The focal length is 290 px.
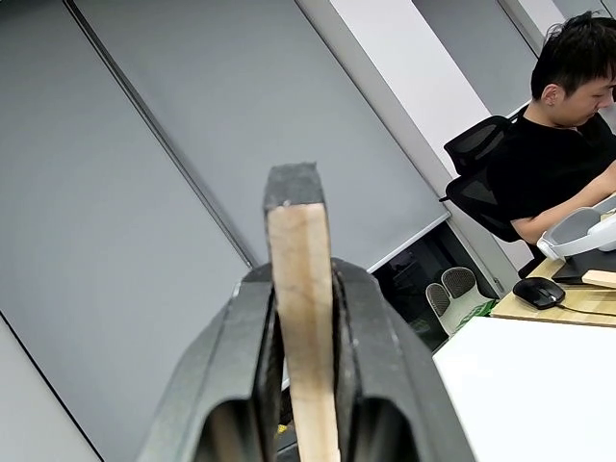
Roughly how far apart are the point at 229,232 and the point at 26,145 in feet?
3.25

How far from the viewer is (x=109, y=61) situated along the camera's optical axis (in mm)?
1434

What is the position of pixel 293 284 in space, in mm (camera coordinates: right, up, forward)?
(-3, -8, 68)

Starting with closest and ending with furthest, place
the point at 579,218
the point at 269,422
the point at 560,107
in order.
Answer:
the point at 269,422 → the point at 579,218 → the point at 560,107

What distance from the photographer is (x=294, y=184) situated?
73mm

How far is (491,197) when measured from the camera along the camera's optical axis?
3.493 ft

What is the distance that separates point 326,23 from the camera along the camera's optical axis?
1.56 metres

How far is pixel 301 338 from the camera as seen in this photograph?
73 mm

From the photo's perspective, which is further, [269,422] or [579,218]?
[579,218]

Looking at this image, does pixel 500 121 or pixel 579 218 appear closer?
pixel 579 218

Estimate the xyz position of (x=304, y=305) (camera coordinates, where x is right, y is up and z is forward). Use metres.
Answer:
(-0.001, -0.014, 0.069)

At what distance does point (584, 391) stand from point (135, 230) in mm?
1570

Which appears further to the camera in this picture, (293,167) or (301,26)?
(301,26)

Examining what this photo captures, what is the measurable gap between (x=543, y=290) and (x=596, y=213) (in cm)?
22.4

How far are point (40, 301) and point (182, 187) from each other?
0.80 meters

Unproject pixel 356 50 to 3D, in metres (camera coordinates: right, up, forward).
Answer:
(0.248, 1.012, 1.499)

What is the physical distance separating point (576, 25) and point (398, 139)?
2.942ft

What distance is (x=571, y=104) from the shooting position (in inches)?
30.89

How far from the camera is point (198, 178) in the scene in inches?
57.55

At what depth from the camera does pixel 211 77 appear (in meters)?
1.51

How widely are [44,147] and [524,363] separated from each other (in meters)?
1.89

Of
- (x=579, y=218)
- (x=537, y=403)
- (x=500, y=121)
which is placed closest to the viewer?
(x=537, y=403)

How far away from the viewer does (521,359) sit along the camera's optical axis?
17.52 inches
